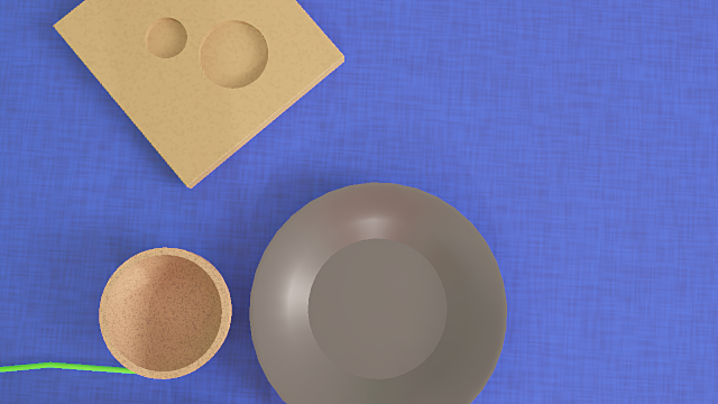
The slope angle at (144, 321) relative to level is 40 deg.
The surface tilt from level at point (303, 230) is 30 deg.
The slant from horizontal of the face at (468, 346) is 30 deg.
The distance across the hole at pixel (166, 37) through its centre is 29 mm.
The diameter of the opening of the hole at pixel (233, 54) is 48 mm.
